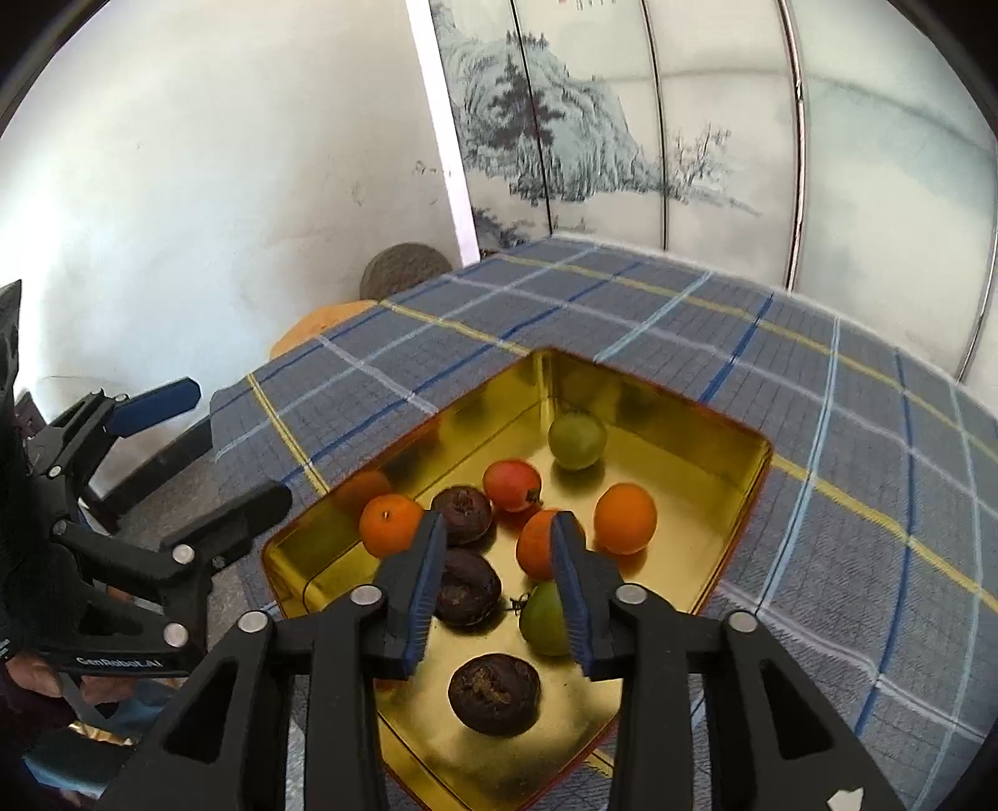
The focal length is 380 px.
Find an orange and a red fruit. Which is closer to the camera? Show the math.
Orange: pixel (625, 519), depth ≈ 18.1 cm
Red fruit: pixel (511, 483), depth ≈ 21.2 cm
Comparison: 18.1 < 21.2
Answer: orange
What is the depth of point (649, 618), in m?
0.06
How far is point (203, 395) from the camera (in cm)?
130.6
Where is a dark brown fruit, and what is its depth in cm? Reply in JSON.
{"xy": [493, 691], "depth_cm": 12.6}
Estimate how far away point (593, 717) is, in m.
0.13
